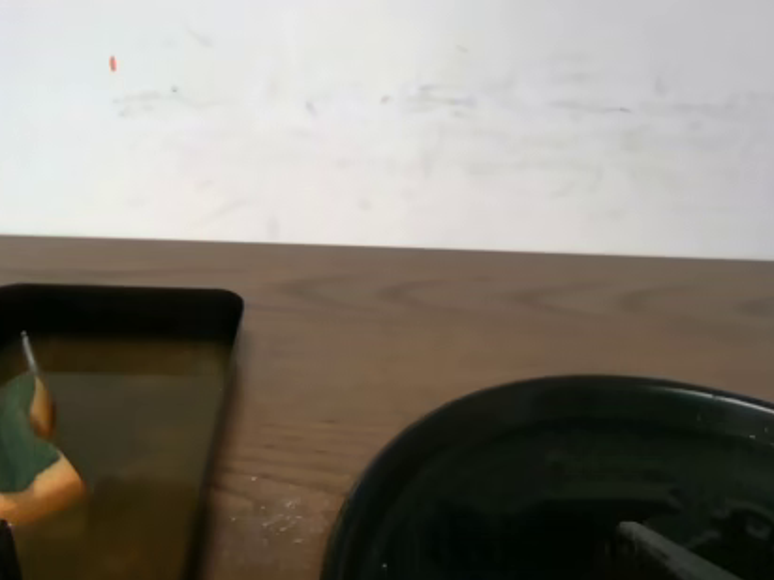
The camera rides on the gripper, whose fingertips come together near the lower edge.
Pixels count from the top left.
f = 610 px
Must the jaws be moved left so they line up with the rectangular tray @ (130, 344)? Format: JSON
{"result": true}
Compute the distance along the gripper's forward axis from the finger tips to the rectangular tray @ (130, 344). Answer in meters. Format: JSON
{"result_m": 0.322}
